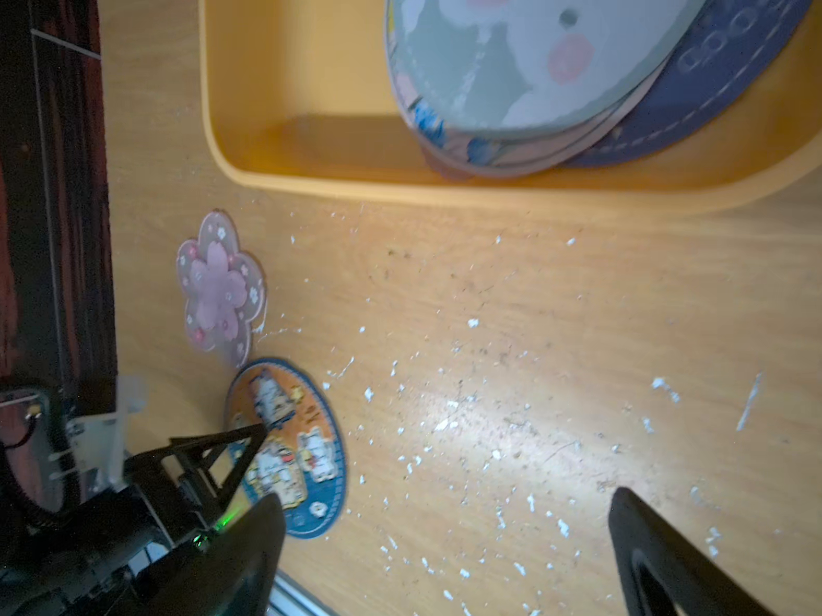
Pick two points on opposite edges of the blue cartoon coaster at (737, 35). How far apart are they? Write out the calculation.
Real size ≈ 3.3 cm
Opposite edges: (668, 64), (721, 111)
Apparent size = √((721 - 668)² + (111 - 64)²) = 71 px
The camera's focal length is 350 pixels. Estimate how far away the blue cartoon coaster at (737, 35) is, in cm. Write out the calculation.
Depth = focal length · real size / apparent size = 350 · 3.3 / 71 = 16.3 cm
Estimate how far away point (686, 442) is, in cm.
19.8
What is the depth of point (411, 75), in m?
0.224
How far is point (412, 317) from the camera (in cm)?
27.1
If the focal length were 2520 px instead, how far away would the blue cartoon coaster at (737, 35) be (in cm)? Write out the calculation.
Depth = focal length · real size / apparent size = 2520 · 3.3 / 71 = 117.1 cm
